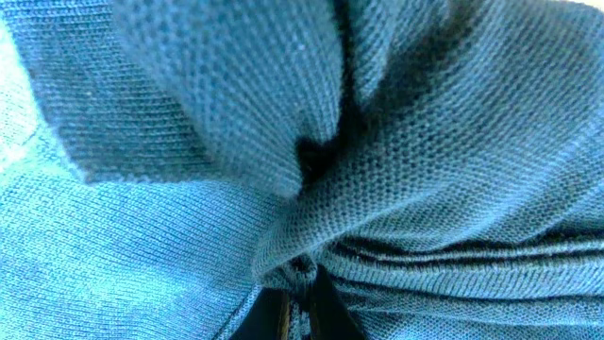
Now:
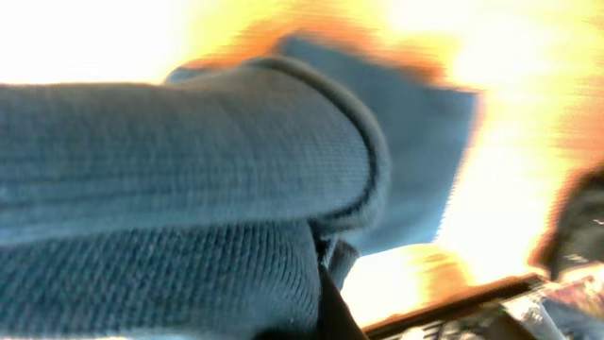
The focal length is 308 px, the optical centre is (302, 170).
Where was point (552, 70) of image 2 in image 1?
out of view
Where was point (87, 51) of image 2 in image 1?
out of view
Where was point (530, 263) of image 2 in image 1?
out of view
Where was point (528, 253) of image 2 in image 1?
out of view
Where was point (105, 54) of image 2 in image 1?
out of view
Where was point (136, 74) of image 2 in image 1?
out of view
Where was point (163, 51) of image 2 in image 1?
out of view
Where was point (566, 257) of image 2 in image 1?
out of view
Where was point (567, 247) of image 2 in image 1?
out of view
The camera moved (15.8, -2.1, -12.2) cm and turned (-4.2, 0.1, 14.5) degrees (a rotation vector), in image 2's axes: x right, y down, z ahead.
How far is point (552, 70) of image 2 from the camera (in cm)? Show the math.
Match in image 1: out of view, so can't triangulate
Depth by eye ≈ 32.1 cm
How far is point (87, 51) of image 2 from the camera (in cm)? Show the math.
Match in image 1: out of view, so can't triangulate
Depth by eye ≈ 17.9 cm
